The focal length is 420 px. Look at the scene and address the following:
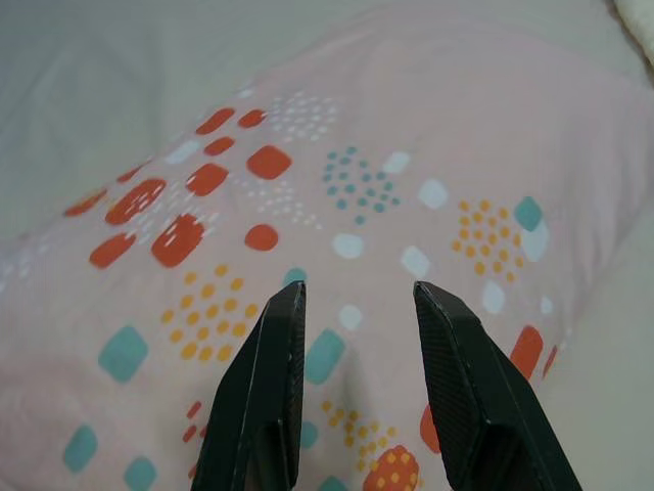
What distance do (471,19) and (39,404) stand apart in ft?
1.61

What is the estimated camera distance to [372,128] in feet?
1.03

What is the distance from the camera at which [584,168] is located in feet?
1.09

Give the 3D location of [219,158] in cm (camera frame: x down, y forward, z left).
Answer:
(-6.0, 30.1, 7.8)

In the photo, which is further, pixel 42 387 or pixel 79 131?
pixel 79 131

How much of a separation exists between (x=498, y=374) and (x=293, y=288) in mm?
52

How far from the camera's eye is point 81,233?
0.918 ft

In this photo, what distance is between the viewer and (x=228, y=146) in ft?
1.02

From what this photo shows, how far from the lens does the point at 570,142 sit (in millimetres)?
340

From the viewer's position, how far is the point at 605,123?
0.37m

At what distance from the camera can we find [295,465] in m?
0.08

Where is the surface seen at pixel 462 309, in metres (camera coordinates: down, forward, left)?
(0.016, 0.094, -0.031)

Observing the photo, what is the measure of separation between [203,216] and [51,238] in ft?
0.37

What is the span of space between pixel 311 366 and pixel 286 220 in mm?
92

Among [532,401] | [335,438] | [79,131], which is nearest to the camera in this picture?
[532,401]

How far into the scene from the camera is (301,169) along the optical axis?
288mm

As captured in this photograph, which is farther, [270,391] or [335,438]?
[335,438]

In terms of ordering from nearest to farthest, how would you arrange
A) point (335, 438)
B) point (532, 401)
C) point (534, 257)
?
point (532, 401)
point (335, 438)
point (534, 257)

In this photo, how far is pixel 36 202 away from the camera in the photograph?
47.4cm

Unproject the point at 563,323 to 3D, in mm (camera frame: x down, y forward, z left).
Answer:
(59, 287, -168)

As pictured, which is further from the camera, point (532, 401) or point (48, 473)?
point (48, 473)

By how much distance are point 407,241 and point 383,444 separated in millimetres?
118
